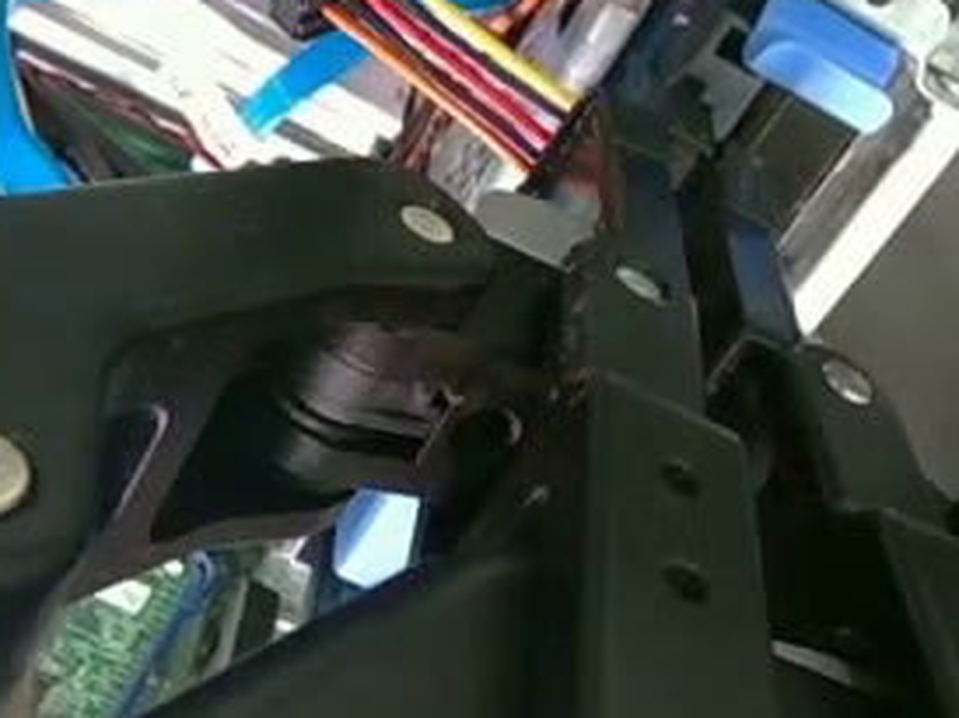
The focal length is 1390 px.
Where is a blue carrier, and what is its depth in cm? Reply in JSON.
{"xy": [817, 40], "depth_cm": 15.0}
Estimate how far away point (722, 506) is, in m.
0.093
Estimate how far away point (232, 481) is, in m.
0.107
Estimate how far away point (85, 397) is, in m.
0.080
